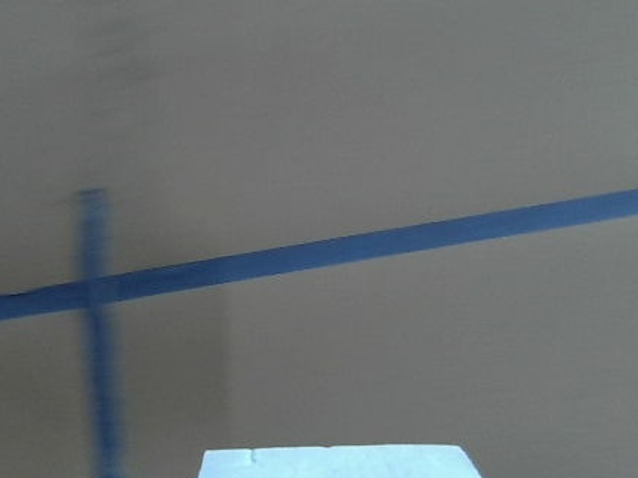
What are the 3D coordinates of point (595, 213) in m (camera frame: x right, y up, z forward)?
(0.115, 0.011, 0.290)

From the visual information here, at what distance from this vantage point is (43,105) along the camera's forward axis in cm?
26.6

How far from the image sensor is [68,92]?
26.7cm

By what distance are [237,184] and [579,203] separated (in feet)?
0.46

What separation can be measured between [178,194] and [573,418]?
0.18 m

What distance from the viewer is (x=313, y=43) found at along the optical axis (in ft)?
0.91

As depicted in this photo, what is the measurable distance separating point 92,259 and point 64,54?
0.08 meters

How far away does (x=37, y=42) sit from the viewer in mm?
265

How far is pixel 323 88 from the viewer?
0.28m

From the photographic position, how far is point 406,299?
0.925 ft

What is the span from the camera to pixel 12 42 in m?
0.26

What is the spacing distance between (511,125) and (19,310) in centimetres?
21.1

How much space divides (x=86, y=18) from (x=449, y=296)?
0.18m

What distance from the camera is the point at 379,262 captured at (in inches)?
11.05

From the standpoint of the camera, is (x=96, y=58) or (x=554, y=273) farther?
(x=554, y=273)

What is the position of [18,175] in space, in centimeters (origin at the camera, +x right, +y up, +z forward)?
(-11.8, 2.5, 26.5)

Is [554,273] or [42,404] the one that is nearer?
[42,404]

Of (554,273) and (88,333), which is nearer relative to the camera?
(88,333)

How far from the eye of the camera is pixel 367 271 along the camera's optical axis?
28.0 cm

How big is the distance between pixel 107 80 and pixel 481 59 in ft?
0.50

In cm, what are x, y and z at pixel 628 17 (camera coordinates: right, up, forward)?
(13.1, 9.4, 29.2)
